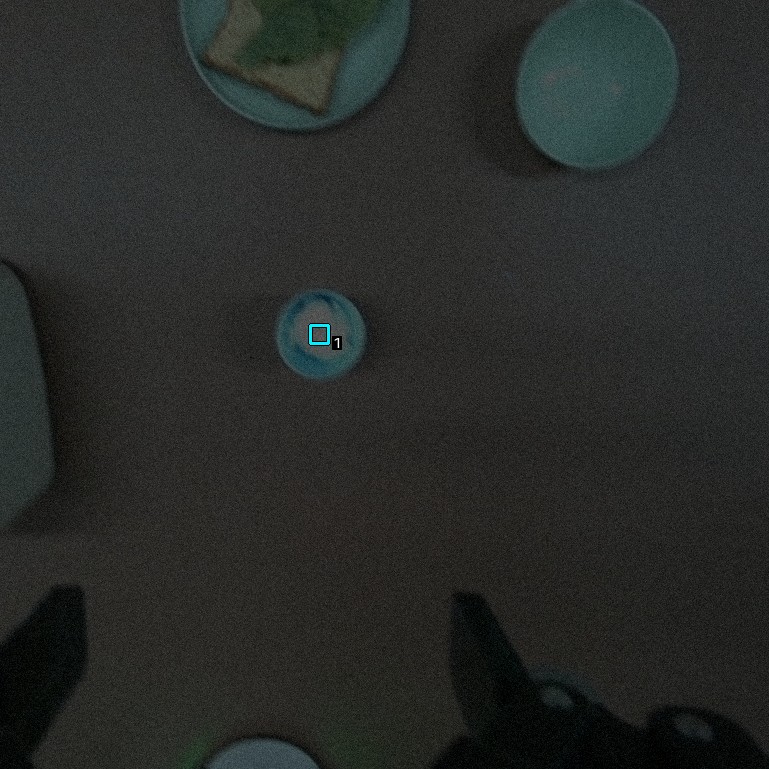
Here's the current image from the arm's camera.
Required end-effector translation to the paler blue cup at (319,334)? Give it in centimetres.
right 2.1 centimetres, up 7.9 centimetres, forward 43.4 centimetres
